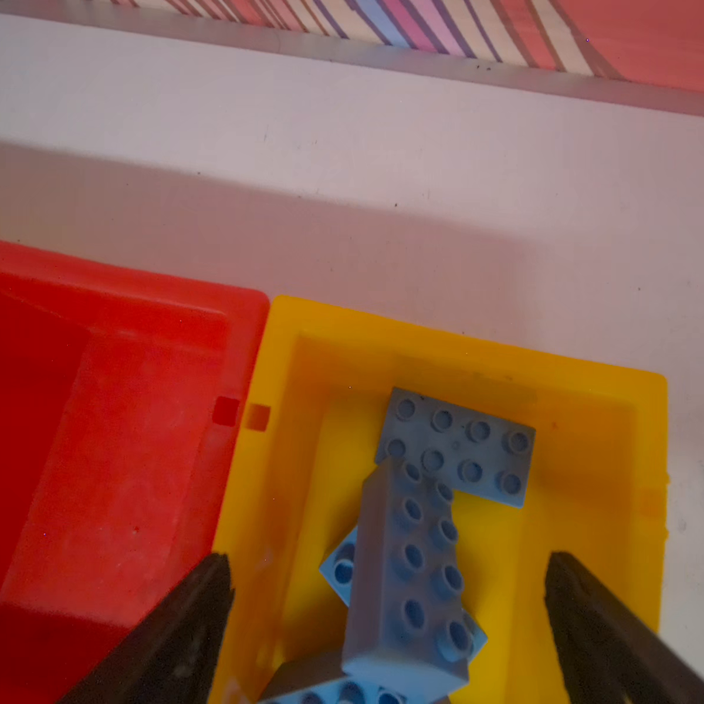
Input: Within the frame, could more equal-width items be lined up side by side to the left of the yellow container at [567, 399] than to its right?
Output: Yes.
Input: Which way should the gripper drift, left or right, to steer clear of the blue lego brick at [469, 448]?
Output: Left.
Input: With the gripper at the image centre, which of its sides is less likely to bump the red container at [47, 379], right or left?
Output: Right.
